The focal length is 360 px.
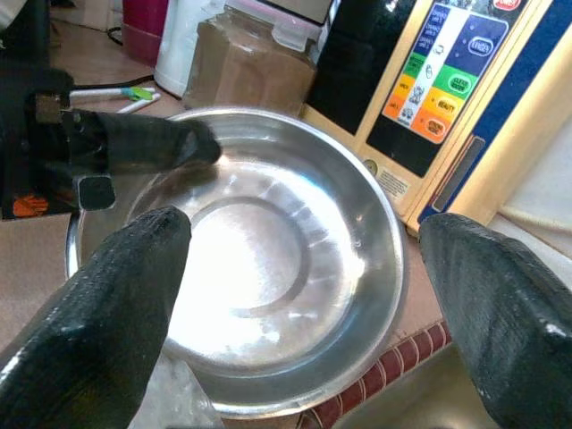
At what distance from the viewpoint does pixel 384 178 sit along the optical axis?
341 mm

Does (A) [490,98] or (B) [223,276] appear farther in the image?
(A) [490,98]

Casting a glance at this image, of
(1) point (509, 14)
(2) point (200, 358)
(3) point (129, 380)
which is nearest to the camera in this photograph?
(3) point (129, 380)

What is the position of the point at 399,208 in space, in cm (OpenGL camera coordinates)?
(10.7, -0.2, -33.4)

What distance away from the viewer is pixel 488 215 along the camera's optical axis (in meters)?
0.336

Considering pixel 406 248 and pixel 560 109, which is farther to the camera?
pixel 560 109

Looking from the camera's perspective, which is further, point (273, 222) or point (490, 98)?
point (490, 98)

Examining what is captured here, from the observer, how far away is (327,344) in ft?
0.580

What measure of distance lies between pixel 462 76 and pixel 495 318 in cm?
27.3

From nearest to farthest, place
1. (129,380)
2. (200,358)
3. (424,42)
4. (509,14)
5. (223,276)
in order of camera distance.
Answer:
1. (129,380)
2. (200,358)
3. (223,276)
4. (509,14)
5. (424,42)

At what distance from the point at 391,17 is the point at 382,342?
0.295 meters

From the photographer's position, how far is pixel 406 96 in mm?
321

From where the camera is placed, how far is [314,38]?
1.219 ft

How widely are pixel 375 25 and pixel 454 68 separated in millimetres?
97

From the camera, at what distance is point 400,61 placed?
324mm

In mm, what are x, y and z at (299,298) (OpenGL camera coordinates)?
(8, -51, -198)

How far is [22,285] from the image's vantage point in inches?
6.64

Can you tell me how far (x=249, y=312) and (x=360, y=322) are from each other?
2.28 inches

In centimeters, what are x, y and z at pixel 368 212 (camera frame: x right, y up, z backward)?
(5.0, -0.3, -21.2)

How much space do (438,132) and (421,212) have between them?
71 mm

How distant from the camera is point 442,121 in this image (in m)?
0.299

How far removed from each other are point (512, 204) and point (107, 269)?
0.454 metres

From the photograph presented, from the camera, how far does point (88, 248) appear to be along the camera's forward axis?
16.3 cm
